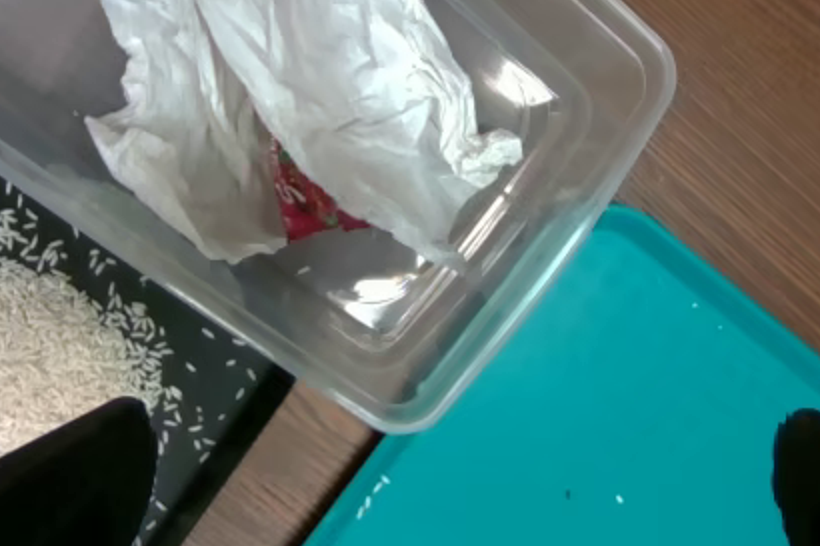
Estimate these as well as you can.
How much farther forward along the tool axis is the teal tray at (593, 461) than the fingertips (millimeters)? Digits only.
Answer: 192
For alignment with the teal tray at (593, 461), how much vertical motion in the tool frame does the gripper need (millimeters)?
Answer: 215 down
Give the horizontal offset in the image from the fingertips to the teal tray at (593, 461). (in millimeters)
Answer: 68 right
